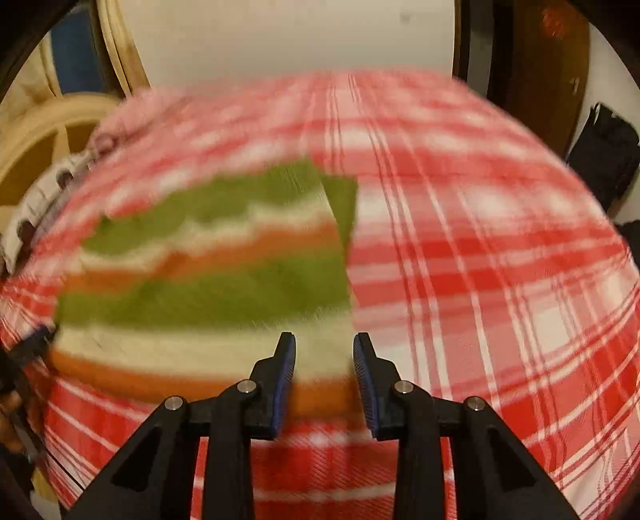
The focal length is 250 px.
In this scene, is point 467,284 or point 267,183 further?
point 267,183

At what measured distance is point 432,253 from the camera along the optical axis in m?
0.205

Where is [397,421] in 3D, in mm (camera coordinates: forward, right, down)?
(64, 24, 46)

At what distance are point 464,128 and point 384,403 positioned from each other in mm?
531

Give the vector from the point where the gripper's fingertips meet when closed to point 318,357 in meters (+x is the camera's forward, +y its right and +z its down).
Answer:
(0.017, -0.004, 0.015)

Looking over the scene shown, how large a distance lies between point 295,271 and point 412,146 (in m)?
0.290

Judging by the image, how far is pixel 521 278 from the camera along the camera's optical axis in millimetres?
176

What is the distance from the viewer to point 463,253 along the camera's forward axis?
202 millimetres

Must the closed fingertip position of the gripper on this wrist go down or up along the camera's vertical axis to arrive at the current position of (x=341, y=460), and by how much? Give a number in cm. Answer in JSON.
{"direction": "down", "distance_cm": 7.4}

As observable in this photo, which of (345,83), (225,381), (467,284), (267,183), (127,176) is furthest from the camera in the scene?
(345,83)

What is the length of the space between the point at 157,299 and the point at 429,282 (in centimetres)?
24.0

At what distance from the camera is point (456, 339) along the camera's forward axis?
0.156 meters

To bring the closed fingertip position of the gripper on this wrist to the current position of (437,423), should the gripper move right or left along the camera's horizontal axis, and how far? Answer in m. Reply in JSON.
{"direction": "right", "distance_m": 0.033}

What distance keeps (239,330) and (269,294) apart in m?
0.034

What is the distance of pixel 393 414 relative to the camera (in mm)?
67

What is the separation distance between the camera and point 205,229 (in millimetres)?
233

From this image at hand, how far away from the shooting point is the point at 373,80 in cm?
68.5

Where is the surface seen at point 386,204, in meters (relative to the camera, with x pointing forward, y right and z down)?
(0.248, 0.068, -0.074)

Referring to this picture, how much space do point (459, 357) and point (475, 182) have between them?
24.3cm

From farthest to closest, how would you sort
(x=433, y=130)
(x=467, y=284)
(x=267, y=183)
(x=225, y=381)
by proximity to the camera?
(x=433, y=130) > (x=267, y=183) > (x=467, y=284) > (x=225, y=381)

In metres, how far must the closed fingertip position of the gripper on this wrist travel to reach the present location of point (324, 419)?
0.052

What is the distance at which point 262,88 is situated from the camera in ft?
2.484

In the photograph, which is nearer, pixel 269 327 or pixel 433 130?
pixel 269 327

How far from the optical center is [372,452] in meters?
0.117

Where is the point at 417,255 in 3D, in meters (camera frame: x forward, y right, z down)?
(0.205, 0.083, -0.017)

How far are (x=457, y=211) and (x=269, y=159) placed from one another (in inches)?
10.29

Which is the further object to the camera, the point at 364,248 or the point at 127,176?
the point at 127,176
